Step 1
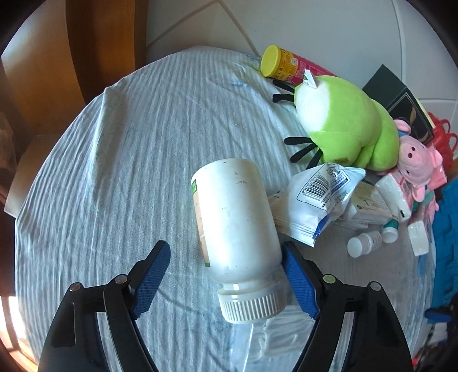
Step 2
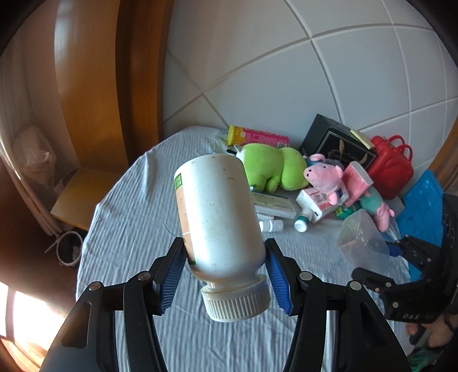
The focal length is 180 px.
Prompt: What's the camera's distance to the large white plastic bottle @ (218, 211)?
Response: 9.5 centimeters

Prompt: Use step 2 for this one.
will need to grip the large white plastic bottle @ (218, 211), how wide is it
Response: 4.5 centimeters

